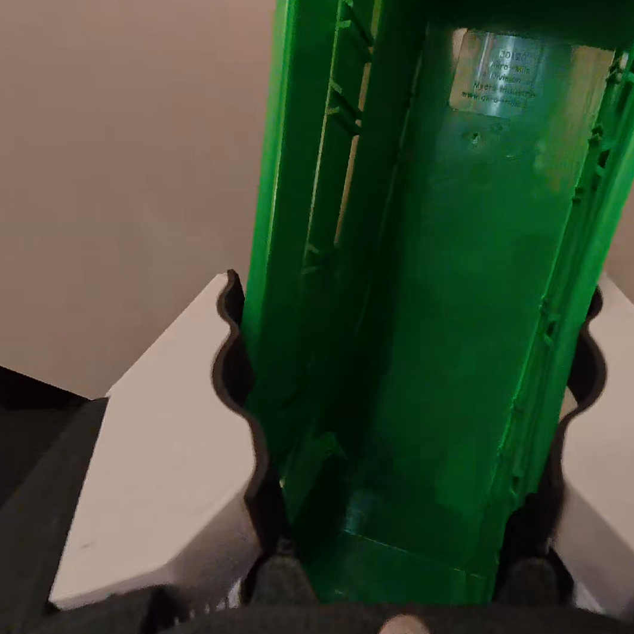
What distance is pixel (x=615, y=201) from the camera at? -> 92 millimeters, roughly.
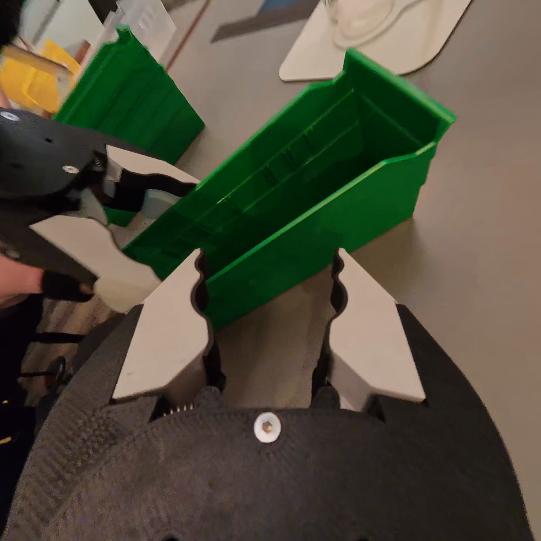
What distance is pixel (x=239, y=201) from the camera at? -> 226 millimeters, roughly.
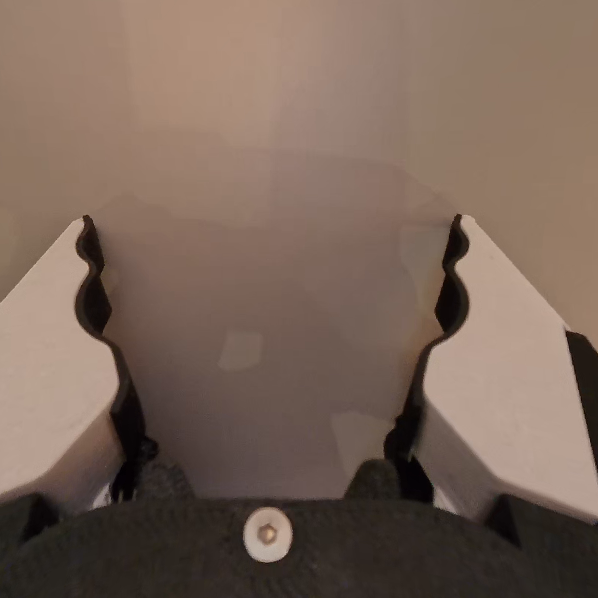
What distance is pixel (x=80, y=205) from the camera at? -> 141 millimeters, roughly.
